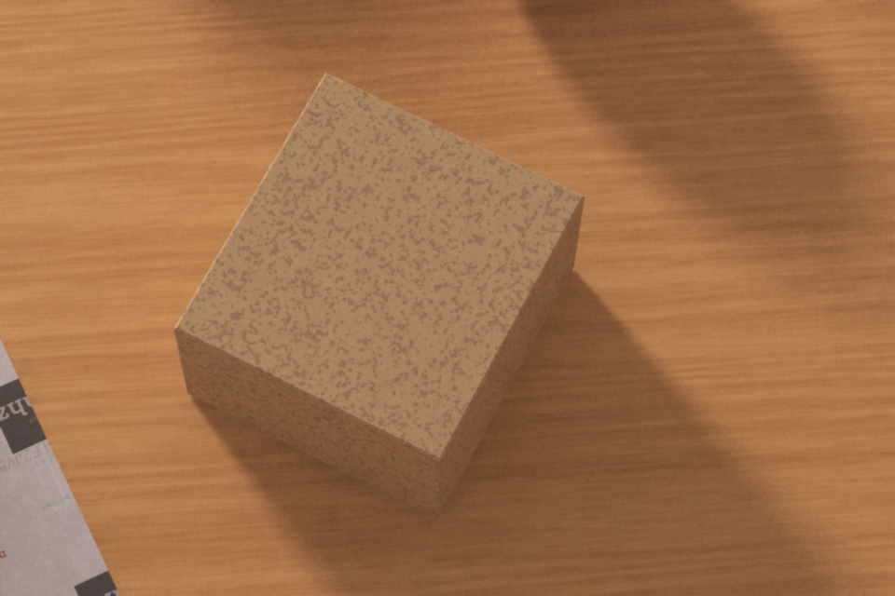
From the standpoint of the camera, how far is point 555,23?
1064 mm

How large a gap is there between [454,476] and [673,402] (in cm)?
8.7

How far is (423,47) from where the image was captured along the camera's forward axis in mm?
1060

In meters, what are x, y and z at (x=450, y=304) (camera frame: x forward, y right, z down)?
(0.950, 0.001, 0.002)

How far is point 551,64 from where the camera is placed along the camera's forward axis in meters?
1.06

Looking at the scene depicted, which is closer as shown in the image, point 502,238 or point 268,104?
point 502,238

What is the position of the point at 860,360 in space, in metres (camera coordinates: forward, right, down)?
(1.017, 0.149, 0.023)

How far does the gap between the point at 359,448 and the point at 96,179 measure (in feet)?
0.51

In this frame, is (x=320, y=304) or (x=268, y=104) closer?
(x=320, y=304)

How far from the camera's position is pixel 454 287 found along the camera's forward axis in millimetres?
953

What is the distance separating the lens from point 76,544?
0.99 metres

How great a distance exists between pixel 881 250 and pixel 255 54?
0.797ft

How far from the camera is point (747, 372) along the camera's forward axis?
39.96 inches

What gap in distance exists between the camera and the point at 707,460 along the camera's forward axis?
100.3cm

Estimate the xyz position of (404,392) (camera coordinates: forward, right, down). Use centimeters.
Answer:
(93.9, -1.4, 3.1)

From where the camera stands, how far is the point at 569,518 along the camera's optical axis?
99.5 centimetres

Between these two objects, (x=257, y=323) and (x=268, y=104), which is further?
(x=268, y=104)

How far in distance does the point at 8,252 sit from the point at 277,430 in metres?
0.12

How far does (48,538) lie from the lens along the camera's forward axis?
0.99 meters

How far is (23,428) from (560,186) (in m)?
0.21

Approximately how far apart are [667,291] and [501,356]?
0.10 metres
